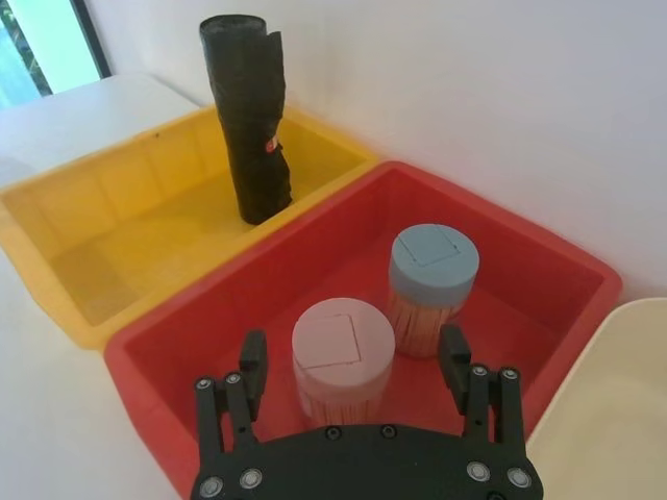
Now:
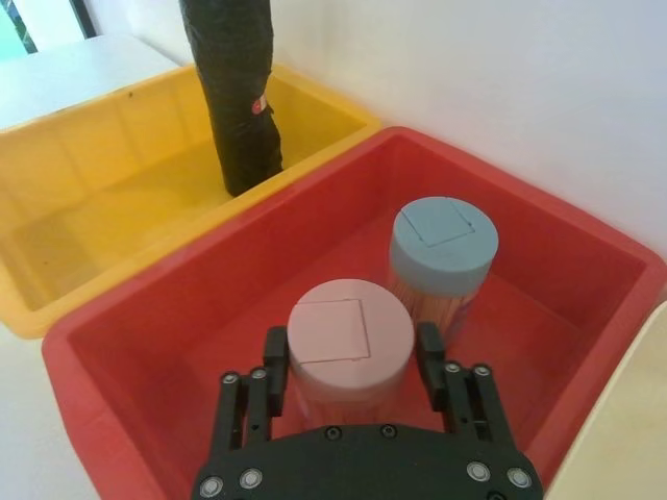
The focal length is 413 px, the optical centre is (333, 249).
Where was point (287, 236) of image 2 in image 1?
[299, 259]
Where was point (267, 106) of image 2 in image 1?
[278, 144]
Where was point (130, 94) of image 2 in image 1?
[157, 134]
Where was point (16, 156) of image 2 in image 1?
[59, 192]
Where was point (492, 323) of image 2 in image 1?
[479, 331]
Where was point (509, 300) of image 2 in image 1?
[494, 311]
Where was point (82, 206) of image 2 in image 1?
[113, 234]
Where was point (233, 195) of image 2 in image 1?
[248, 223]
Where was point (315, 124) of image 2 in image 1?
[319, 158]
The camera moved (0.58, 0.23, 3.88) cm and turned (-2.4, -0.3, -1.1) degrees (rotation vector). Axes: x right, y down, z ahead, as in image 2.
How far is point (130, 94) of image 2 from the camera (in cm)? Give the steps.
Same point in image 1: (157, 134)
Lens distortion: small
Corrected for the turn = (157, 134) rotated by (2.4, 0.3, 1.1) degrees = (160, 112)
Disparity in x = 160 - 130 = 30 px
Pixels from centre = 160 - 333 = -173 px
Depth = (focal length * move right - pixels from centre * move ahead) / disparity = (413 * 0.58 - (-173) * 3.88) / 30 = (239.54 - (-671.24)) / 30 = 910.78 / 30 = 30.4 cm
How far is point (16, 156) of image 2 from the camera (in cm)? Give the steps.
Same point in image 1: (59, 192)
Lens distortion: small
Corrected for the turn = (59, 192) rotated by (2.4, 0.3, 1.1) degrees = (62, 169)
Disparity in x = 62 - 16 = 46 px
Pixels from centre = 62 - 333 = -271 px
Depth = (focal length * move right - pixels from centre * move ahead) / disparity = (413 * 0.58 - (-271) * 3.88) / 46 = (239.54 - (-1051.48)) / 46 = 1291.02 / 46 = 28.1 cm
